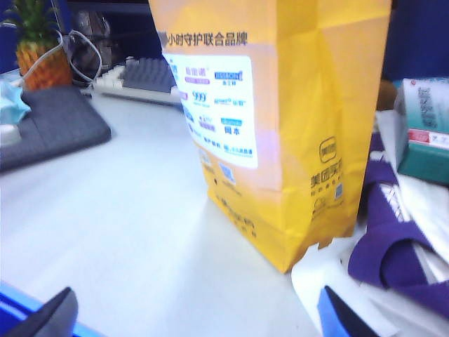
How far is the bag near <278, 77> from the end effector fingertips, in inches? Tell me briefly.
6.0 inches.
